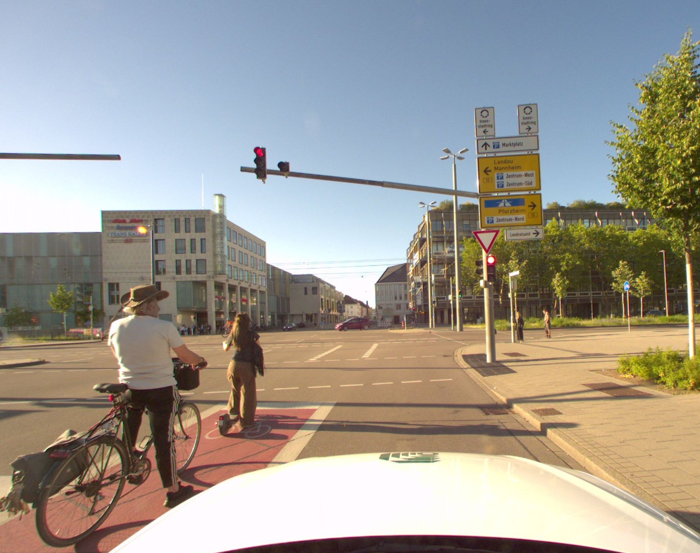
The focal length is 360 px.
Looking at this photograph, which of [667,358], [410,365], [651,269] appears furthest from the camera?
[651,269]

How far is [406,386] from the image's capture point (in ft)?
24.5

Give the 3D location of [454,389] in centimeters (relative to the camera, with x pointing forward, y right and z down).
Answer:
(699, 213, 226)

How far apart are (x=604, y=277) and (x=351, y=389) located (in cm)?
7267

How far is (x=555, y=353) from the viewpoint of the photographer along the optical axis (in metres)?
11.5

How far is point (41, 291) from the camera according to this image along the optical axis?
67.9m

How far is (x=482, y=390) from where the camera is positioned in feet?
22.3

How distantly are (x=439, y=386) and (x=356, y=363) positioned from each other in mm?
4411

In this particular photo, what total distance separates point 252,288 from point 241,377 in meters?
80.6

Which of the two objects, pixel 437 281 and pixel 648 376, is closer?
pixel 648 376

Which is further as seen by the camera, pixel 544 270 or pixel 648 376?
pixel 544 270

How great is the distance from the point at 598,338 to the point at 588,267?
46943mm

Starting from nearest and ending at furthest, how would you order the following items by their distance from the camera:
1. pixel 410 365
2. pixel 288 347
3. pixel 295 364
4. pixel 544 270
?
pixel 410 365 < pixel 295 364 < pixel 288 347 < pixel 544 270

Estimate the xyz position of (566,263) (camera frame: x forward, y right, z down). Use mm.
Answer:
(49530, 31693, -2101)

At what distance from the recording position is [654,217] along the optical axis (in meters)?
6.88

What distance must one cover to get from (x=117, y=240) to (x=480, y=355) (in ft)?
232

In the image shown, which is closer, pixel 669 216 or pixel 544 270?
pixel 669 216

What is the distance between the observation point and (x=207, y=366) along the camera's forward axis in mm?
3669

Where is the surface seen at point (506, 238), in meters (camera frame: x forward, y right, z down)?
(10.69, 4.80, -1.16)

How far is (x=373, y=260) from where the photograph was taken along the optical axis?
34.6 meters

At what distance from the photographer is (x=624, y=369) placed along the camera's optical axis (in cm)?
703

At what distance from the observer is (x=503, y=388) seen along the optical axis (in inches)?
265

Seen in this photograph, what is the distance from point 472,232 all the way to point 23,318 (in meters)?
77.1
